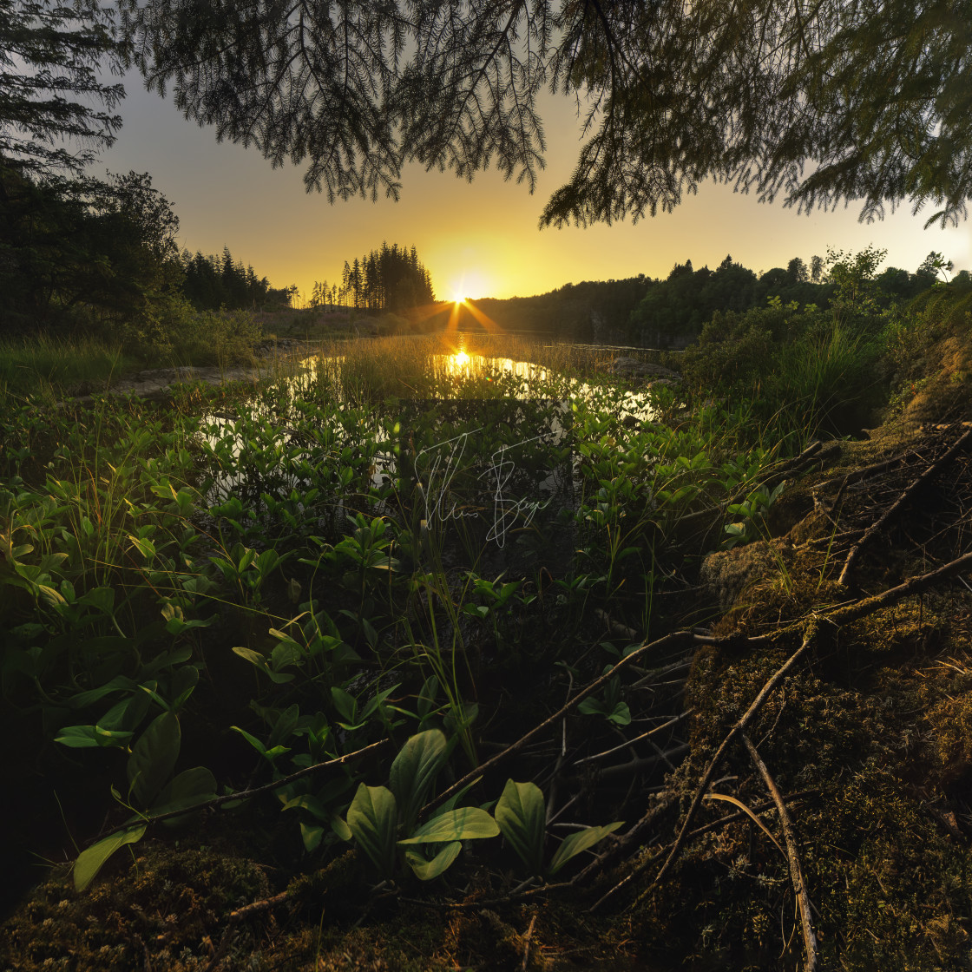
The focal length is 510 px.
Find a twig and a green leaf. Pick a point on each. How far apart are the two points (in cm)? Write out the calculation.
Twig: at (243, 794), depth ≈ 59.7 cm
Green leaf: at (523, 821), depth ≈ 58.9 cm
Offset in the image plane ≈ 32.6 cm
Depth offset = 59.7 - 58.9 = 0.8 cm
Total distance = √(offset in the image plane² + depth offset²) = √(32.6² + 0.8²) = 32.6 cm
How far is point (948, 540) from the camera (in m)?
0.711
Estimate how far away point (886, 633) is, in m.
0.621
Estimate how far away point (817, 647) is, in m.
0.625
